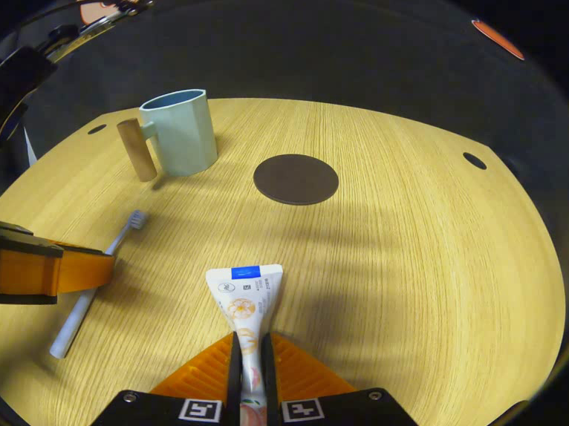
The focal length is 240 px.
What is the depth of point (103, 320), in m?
0.171
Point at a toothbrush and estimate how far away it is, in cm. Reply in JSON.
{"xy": [76, 320], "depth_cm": 16.4}
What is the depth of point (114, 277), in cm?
19.9
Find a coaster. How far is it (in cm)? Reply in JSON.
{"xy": [296, 179], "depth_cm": 25.4}
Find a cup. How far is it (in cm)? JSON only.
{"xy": [178, 137], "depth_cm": 24.2}
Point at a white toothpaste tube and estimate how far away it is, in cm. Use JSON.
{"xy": [245, 296], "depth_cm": 14.7}
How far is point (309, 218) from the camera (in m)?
0.217
